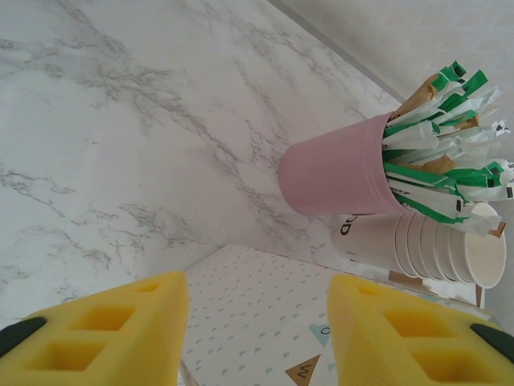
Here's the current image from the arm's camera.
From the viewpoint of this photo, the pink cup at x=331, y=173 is three hundred forty-seven millimetres away.
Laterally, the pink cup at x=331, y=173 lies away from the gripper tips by seventy-eight millimetres right.
